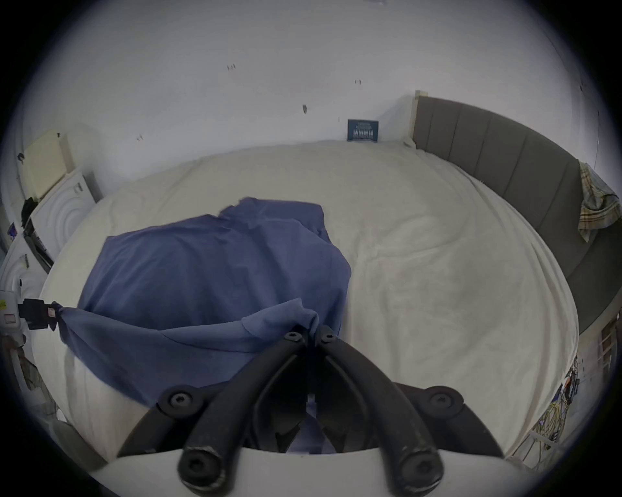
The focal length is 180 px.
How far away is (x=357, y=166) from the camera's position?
0.531 m

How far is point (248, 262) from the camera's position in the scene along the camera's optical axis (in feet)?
0.827

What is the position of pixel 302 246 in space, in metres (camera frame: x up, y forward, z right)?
(0.003, 0.258, -0.012)

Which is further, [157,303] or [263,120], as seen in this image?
[263,120]

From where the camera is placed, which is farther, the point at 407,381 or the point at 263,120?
the point at 263,120

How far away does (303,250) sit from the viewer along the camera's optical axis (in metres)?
0.253

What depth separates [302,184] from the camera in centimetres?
44.6

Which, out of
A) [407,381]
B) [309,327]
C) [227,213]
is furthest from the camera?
[227,213]

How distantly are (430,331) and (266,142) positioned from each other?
3.291ft

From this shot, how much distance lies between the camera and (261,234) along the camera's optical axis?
278 millimetres

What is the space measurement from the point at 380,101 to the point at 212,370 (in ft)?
3.850

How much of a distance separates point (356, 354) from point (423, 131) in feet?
3.337

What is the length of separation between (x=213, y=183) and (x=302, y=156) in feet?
1.079

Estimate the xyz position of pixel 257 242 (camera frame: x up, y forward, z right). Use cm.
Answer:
(1.0, 27.4, -8.2)

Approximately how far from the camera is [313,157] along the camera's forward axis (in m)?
0.611

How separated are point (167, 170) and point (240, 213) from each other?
834mm

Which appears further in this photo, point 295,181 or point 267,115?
point 267,115

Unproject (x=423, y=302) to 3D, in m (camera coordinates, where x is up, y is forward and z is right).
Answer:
(-0.073, 0.216, 0.155)

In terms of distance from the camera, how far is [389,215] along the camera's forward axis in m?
0.340

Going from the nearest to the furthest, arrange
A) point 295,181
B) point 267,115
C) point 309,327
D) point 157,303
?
1. point 309,327
2. point 157,303
3. point 295,181
4. point 267,115

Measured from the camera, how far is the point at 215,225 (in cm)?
31.2

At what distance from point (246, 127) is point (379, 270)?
3.050 feet

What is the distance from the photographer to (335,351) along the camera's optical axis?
0.078 meters
